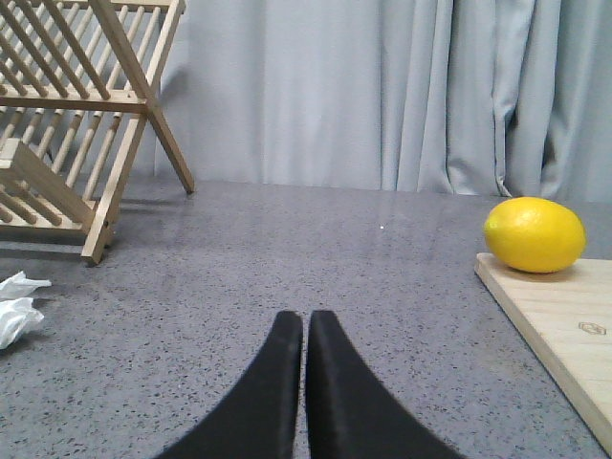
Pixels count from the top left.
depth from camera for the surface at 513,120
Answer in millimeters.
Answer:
725 millimetres
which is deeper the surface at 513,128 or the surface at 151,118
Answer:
The surface at 513,128
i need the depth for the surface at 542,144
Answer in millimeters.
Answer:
723 millimetres
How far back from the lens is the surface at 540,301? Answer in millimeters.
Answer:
360 millimetres
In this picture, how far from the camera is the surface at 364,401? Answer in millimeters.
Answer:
72 millimetres
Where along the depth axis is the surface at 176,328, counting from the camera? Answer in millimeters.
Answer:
334 millimetres
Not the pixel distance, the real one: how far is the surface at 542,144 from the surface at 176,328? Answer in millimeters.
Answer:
622 millimetres
